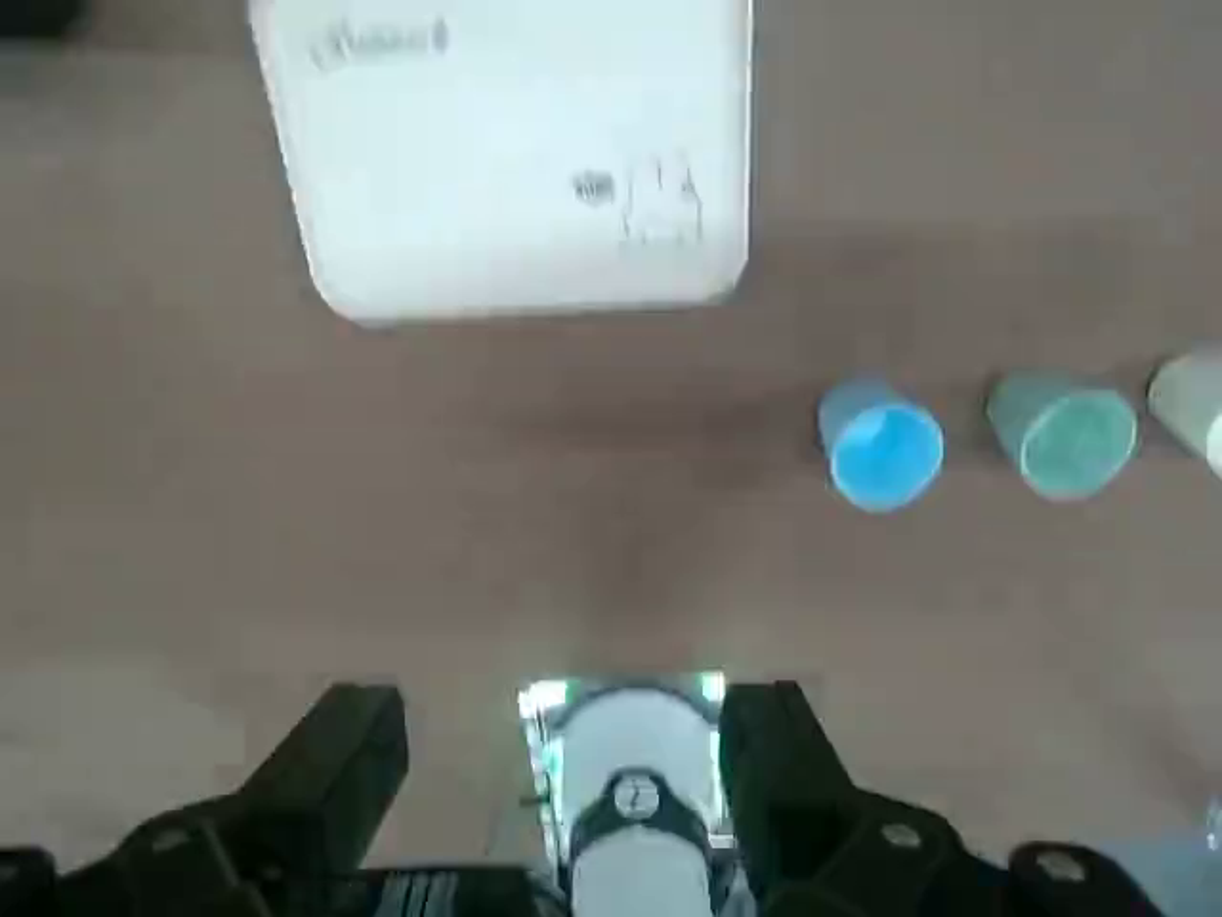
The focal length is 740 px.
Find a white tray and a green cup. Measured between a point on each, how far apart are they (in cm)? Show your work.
White tray: pixel (478, 184), depth ≈ 50.2 cm
Green cup: pixel (1060, 434), depth ≈ 53.0 cm
Difference across the image ≈ 44.8 cm
Depth difference = 53.0 - 50.2 = 2.8 cm
Straight-line distance = sqrt(difference across the image^2 + depth difference^2) = sqrt(44.8^2 + 2.8^2) = 44.9 cm
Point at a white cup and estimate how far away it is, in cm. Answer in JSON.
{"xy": [1192, 407], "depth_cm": 52.1}
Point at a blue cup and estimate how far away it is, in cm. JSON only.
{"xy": [879, 442], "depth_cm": 52.5}
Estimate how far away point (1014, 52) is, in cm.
46.6
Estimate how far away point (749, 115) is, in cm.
48.3
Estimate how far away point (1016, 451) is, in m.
0.52
